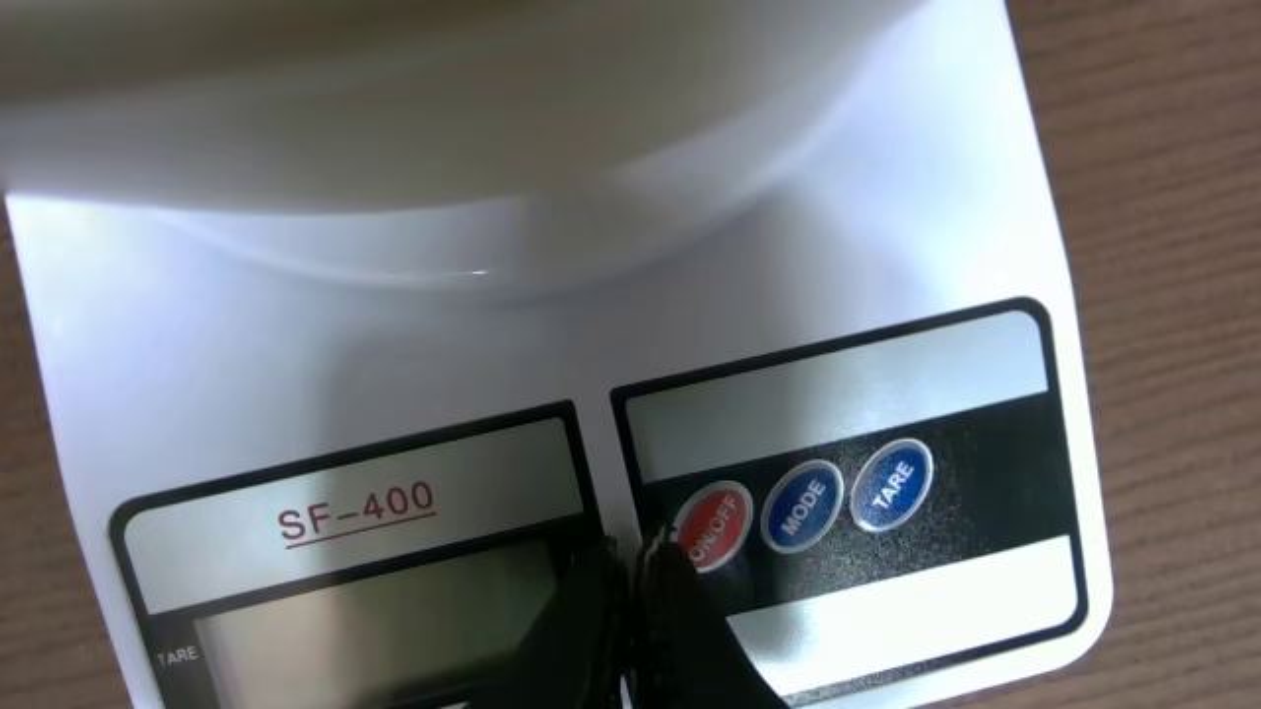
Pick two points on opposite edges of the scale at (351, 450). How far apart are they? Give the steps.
Actual span ≈ 15.2 cm
Edges: (78, 529), (1077, 321)
Apparent span = sqrt((1077 - 78)^2 + (529 - 321)^2) = 1020 px
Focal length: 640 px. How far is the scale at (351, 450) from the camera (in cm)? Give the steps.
Depth = focal length * actual span / apparent span = 640 * 15.2 / 1020 = 9.5 cm
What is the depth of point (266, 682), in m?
0.095
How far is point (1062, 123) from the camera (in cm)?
12.1
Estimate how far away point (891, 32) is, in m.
0.098
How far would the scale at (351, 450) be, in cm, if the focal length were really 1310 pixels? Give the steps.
Depth = focal length * actual span / apparent span = 1310 * 15.2 / 1020 = 19.5 cm
